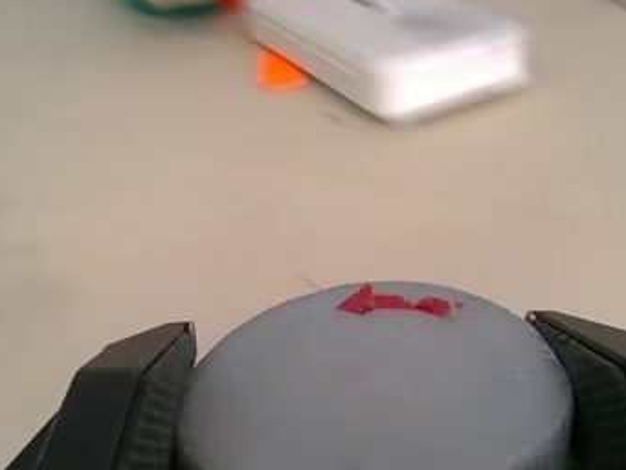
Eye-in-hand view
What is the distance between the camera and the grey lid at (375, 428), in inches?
About 3.0 inches from the camera.

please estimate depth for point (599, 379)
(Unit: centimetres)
7.7 centimetres, roughly.

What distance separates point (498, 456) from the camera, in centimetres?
Somewhere near 7.2 centimetres.

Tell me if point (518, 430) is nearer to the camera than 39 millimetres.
No.

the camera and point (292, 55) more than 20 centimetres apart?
Yes.

